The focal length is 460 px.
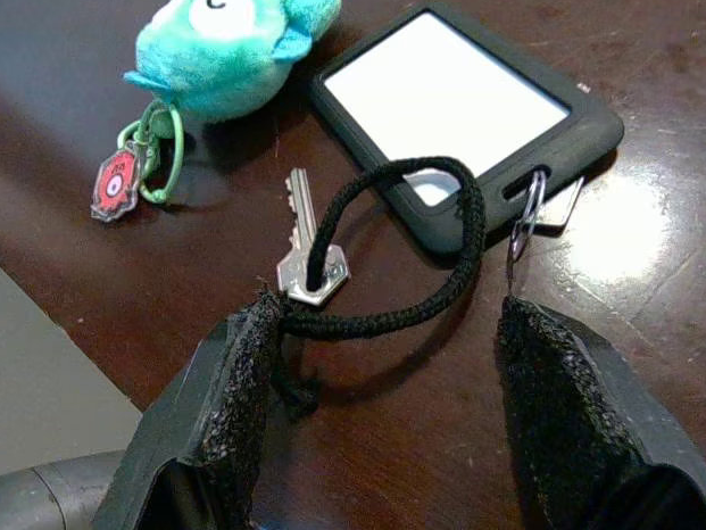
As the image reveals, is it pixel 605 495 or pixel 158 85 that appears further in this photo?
pixel 158 85

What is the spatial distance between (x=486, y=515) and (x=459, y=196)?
7.8 centimetres

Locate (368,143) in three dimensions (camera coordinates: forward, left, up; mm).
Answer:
(149, -5, 40)

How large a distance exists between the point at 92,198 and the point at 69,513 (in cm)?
26.4

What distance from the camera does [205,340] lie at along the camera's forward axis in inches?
3.37

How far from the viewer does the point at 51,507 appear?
1.072 ft

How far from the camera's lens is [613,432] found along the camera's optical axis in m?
0.068

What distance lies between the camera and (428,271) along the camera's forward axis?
12.7 centimetres

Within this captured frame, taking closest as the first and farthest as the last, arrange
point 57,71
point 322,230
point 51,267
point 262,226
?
point 322,230, point 262,226, point 51,267, point 57,71

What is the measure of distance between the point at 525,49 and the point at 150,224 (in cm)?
15.5

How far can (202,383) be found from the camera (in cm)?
7.5

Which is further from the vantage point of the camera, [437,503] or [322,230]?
[322,230]

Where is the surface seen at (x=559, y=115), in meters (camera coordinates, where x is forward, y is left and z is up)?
(0.131, -0.060, 0.044)

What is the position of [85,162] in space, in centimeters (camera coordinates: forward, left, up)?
(21.6, 12.9, 5.0)

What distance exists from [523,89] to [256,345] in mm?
112

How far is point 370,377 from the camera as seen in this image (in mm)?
119

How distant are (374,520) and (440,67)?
13.9 cm

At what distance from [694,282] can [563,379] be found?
0.182 feet

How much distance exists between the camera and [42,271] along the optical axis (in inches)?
7.40

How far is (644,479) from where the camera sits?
0.063 meters

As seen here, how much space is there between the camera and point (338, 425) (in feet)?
0.378

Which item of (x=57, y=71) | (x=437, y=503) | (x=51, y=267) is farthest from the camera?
(x=57, y=71)
